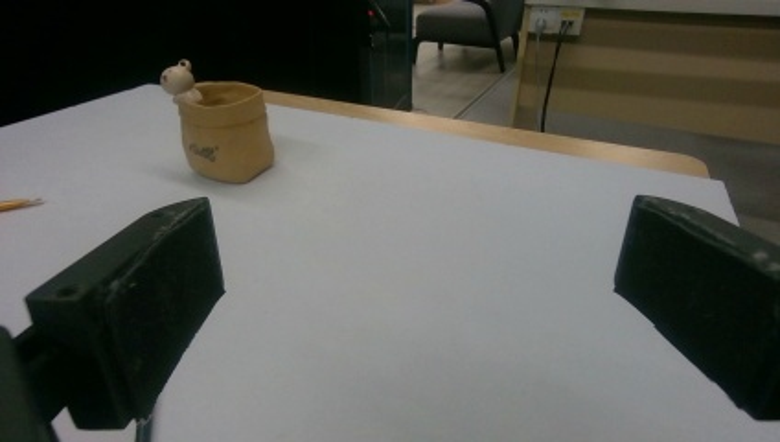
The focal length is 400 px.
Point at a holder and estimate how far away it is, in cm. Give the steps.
Pixel: (225, 127)
Endpoints: (182, 140), (267, 124)
Span in pixels = √((267 - 182)² + (140 - 124)²) = 86 px
Actual span ≈ 7.9 cm
Distance from the camera = focal length × actual span / span in pixels = 400 × 7.9 / 86 = 36.7 cm
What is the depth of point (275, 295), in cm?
26.1
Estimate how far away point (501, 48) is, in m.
3.63
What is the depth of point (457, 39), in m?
3.28
